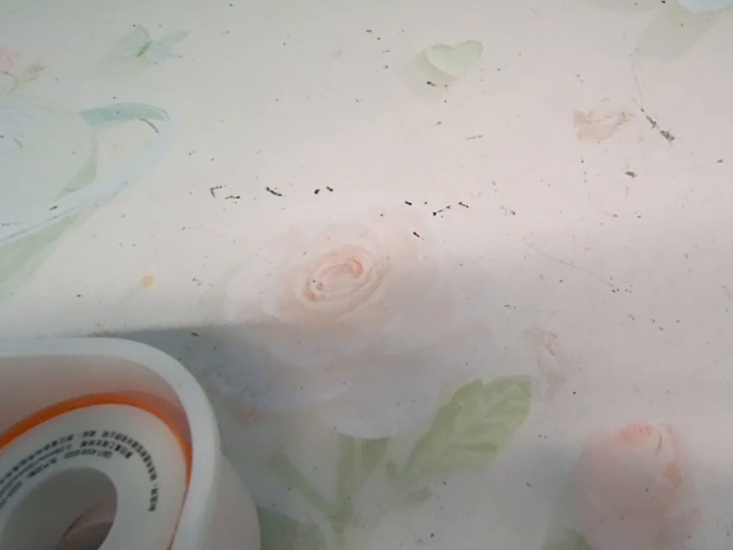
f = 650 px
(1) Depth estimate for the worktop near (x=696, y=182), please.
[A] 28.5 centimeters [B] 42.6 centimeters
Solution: A
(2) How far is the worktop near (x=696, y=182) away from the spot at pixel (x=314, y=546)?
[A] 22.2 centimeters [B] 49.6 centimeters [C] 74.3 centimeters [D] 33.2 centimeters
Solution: A
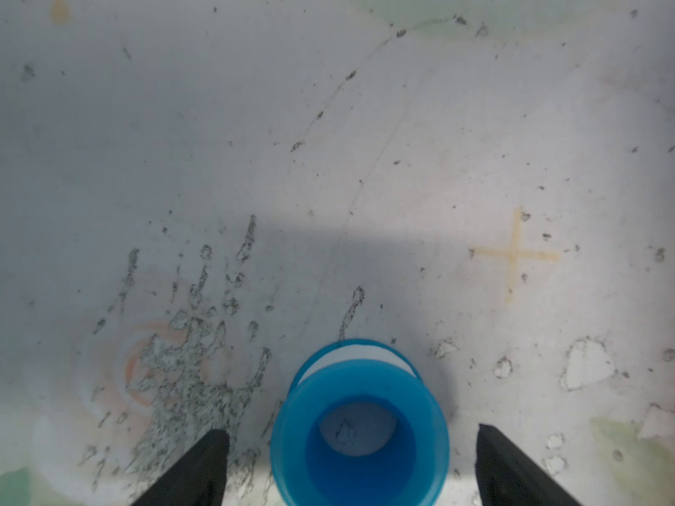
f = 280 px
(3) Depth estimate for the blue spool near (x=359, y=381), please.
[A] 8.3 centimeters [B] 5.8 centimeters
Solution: A
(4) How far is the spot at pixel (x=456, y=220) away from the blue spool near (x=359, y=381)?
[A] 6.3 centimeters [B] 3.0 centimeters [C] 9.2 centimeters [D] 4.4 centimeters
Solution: A
